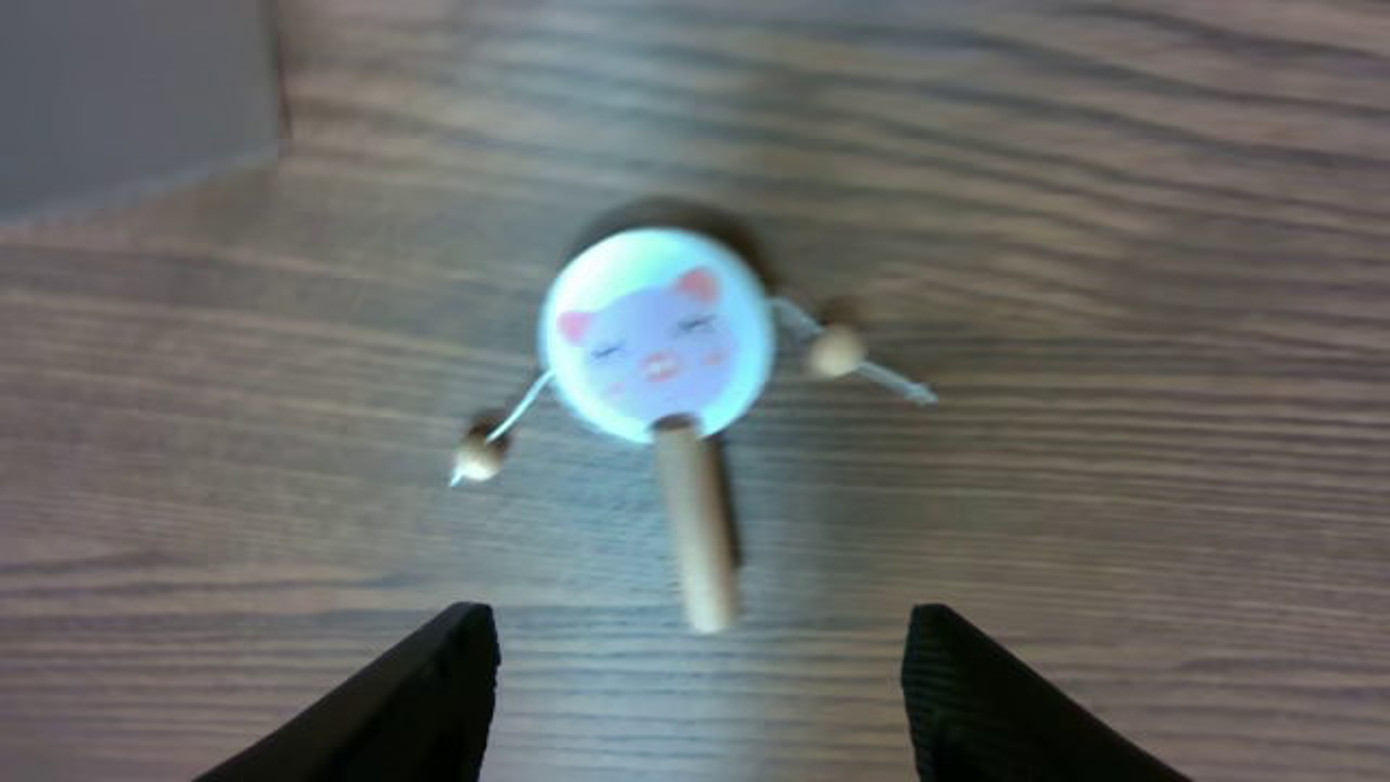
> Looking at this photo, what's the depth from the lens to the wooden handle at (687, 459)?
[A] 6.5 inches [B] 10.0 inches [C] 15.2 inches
A
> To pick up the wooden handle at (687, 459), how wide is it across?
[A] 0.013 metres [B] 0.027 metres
A
